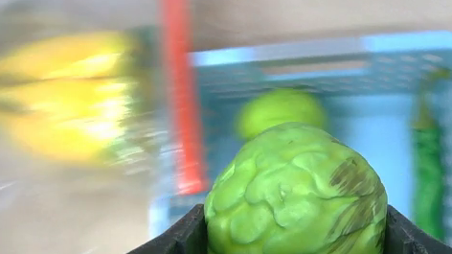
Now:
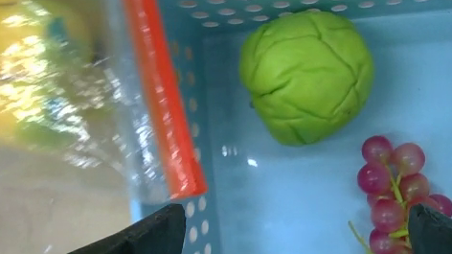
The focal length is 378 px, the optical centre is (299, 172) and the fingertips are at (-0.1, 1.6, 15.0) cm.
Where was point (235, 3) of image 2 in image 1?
[238, 84]
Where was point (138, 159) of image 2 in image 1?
[169, 168]
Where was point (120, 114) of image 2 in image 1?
[162, 142]
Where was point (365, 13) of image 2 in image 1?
[327, 94]
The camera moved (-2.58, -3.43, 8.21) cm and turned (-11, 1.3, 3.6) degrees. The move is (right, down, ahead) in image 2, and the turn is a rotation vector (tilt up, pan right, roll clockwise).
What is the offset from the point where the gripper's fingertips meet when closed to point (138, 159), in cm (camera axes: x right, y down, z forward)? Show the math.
Same point in image 1: (169, 168)
Lens distortion: small
With the camera's turn undone = (169, 168) rotated by (11, -1.3, -3.6) degrees = (154, 103)
Shift in y = 103 - 159 = -56 px
Pixels from centre = 103 - 172 = -69 px
Depth = (focal length * move down - pixels from centre * move ahead) / shift = (378 * (-3.43) - (-69) * 8.21) / (-56) = (-1296.54 - (-566.49)) / (-56) = -730.05 / (-56) = 13.0 cm
Right of the camera = (x - centre x) * depth / focal length = (138 - 299) * 13.0 / 378 = -5.5 cm
Down from the camera = (y - centre y) * depth / focal length = (159 - 172) * 13.0 / 378 = -0.4 cm
From the fingertips = (right, down, depth) - fingertips = (-5.5, -0.4, 13.0) - (-0.1, 1.6, 15.0) = (-5.4, -2.0, -2.0) cm
If I closed now, would that point be between the fingertips? no
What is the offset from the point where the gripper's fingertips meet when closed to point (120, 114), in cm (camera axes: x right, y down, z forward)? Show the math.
Same point in image 1: (162, 142)
Lens distortion: small
With the camera's turn undone = (162, 142) rotated by (11, -1.3, -3.6) degrees = (144, 76)
Shift in y = 76 - 114 = -38 px
Pixels from centre = 76 - 172 = -96 px
Depth = (focal length * move down - pixels from centre * move ahead) / shift = (378 * (-3.43) - (-96) * 8.21) / (-38) = (-1296.54 - (-788.16)) / (-38) = -508.38 / (-38) = 13.4 cm
Right of the camera = (x - centre x) * depth / focal length = (120 - 299) * 13.4 / 378 = -6.3 cm
Down from the camera = (y - centre y) * depth / focal length = (114 - 172) * 13.4 / 378 = -2.1 cm
From the fingertips = (right, down, depth) - fingertips = (-6.3, -2.1, 13.4) - (-0.1, 1.6, 15.0) = (-6.2, -3.7, -1.6) cm
If I closed now, would that point be between the fingertips? no
